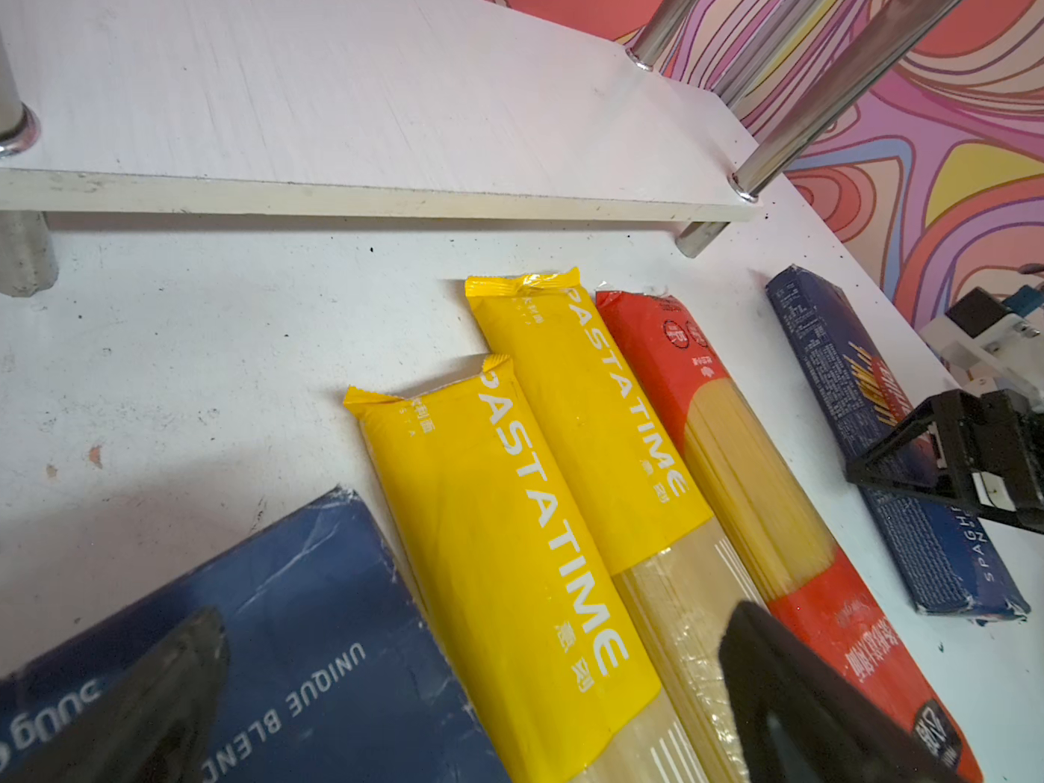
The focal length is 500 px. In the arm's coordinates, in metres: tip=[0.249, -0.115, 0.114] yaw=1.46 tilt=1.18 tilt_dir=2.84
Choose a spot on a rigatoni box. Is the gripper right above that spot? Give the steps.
Rigatoni box: pixel (293, 650)
Spot straight below the gripper: (405, 671)
Offset right in the image ≈ -0.026 m
Offset up in the image ≈ 0.002 m
Image right, in the arm's axes = (cos(yaw), sin(yaw)) = (cos(1.46), sin(1.46)) = (0.111, 0.994)
Image up, in the arm's axes = (-sin(yaw), cos(yaw)) = (-0.994, 0.111)
Move = offset right × image right + offset up × image up = -0.026 × (0.111, 0.994) + 0.002 × (-0.994, 0.111) = (-0.005, -0.026) m
New position = tip + move = (0.249, -0.115) + (-0.005, -0.026) = (0.244, -0.141) m
Distance to move = √((-0.005)² + (-0.026)²) = 0.026 m
Lined up (within 0.02 m)? 0.026 ≥ 0.02, so no
